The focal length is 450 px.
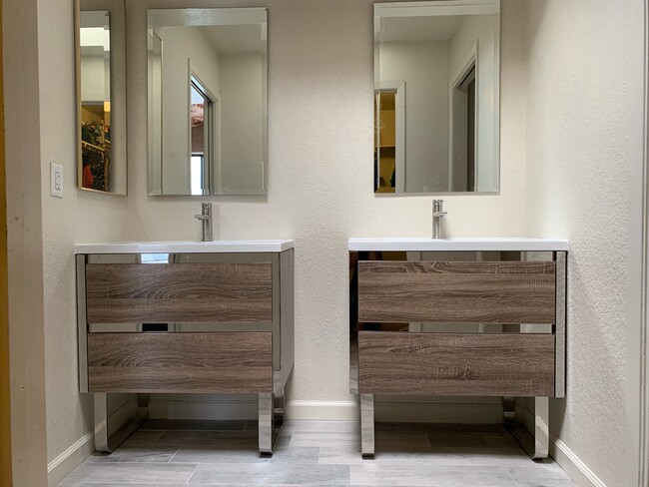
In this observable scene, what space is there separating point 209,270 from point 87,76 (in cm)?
94

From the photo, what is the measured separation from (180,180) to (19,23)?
165 cm

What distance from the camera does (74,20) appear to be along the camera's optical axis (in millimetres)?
1701

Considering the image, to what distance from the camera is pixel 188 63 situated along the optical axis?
209cm

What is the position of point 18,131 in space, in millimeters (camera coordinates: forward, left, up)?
(484, 332, 122)

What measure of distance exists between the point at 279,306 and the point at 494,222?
109 cm

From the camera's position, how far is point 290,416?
2.08 metres

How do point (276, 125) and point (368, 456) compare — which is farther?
point (276, 125)

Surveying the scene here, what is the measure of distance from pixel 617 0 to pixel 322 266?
1420 millimetres

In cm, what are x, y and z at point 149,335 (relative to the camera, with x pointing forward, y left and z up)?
(164, 64, -34)

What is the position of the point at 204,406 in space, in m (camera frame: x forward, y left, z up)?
(2.13, 0.58, -0.78)

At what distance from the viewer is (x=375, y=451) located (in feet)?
5.90

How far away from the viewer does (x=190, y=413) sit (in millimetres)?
2139

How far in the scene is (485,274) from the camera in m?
1.58

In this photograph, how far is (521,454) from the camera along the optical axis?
5.81ft

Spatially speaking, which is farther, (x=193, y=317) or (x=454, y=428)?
(x=454, y=428)

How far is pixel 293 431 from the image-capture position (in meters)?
1.97

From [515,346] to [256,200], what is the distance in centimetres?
127

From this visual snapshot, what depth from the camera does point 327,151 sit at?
209 cm

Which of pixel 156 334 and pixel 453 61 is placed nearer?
pixel 156 334

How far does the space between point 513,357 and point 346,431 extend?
32.4 inches
